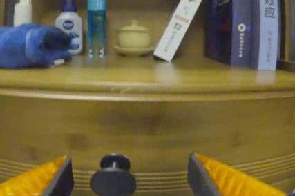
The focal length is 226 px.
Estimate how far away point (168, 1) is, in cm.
52.2
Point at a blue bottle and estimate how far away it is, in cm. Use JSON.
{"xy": [96, 24], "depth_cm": 44.9}
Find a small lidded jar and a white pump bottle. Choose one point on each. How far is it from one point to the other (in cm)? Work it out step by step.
Small lidded jar: at (133, 37), depth ≈ 43.3 cm
White pump bottle: at (22, 4), depth ≈ 42.0 cm
Gap across the image ≈ 25.3 cm
Depth gap = 43.3 - 42.0 = 1.3 cm
Distance = √(gap across the image² + depth gap²) = √(25.3² + 1.3²) = 25.3 cm
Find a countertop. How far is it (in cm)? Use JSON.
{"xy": [127, 78], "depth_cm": 23.3}
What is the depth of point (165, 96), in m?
0.20
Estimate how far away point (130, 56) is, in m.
0.45
